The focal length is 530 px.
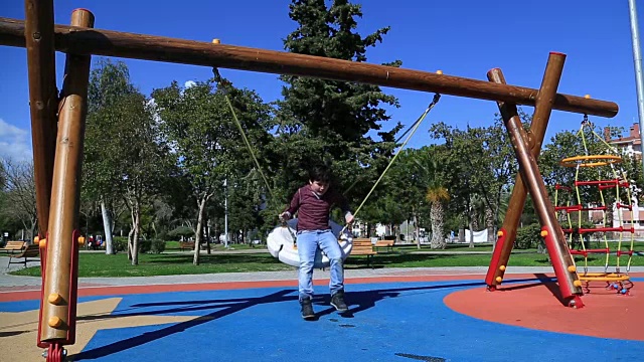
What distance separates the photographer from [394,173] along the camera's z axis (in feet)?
87.0

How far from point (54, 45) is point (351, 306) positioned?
4851mm

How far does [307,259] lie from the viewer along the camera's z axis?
21.5ft

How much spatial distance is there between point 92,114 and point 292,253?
63.5 ft

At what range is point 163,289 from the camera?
1033 cm

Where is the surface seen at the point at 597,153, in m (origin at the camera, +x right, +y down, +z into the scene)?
(11.60, -1.17, 22.19)

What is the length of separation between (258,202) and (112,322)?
40930mm

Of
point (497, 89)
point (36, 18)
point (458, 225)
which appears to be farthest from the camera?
point (458, 225)

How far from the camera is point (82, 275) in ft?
48.5

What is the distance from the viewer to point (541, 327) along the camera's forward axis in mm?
5617

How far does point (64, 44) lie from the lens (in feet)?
18.2

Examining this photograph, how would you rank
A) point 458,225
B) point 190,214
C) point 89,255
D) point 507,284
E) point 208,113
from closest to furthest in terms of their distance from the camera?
point 507,284
point 208,113
point 89,255
point 190,214
point 458,225

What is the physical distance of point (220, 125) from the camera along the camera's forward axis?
21281 mm

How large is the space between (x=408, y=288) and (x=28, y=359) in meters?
6.82

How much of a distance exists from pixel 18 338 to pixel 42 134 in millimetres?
2077

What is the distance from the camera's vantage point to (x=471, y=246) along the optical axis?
47094 mm

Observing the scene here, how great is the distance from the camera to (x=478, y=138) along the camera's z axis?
111 feet

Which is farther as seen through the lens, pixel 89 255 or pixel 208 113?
pixel 89 255

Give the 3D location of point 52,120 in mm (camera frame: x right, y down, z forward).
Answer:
(-2758, -624, 5395)

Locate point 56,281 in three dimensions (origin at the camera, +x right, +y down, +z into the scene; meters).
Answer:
(-2.36, 0.89, 4.70)

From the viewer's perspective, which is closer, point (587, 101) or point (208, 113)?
point (587, 101)

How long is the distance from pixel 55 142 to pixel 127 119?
54.6 feet

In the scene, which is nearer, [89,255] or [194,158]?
[194,158]
